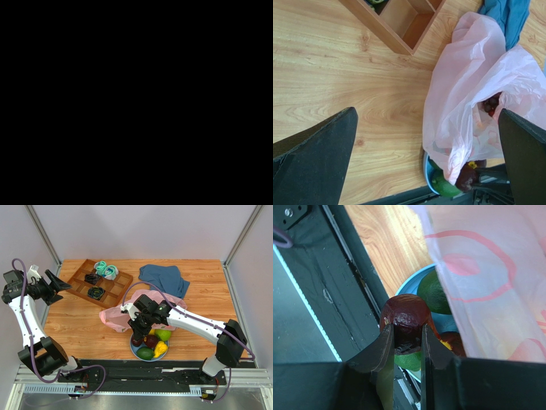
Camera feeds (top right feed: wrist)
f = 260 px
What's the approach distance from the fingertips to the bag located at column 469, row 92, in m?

0.171 meters

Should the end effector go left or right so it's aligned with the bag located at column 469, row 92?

right

